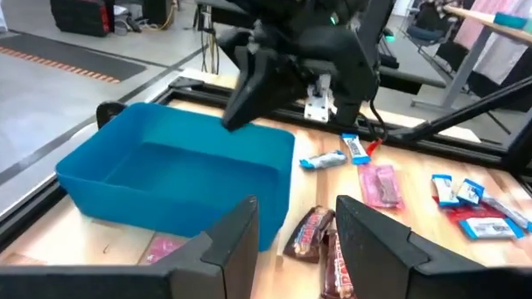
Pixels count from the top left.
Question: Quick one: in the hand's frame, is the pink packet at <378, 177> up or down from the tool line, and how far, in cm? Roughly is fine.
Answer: down 14 cm

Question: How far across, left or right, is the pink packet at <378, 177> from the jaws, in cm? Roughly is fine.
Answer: right 17 cm

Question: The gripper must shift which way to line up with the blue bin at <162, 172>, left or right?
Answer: left

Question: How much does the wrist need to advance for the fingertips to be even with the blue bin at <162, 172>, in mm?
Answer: 284 mm

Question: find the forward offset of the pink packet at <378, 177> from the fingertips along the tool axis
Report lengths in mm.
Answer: 349 mm

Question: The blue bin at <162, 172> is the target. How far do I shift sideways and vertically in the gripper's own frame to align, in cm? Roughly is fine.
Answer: left 17 cm, down 11 cm

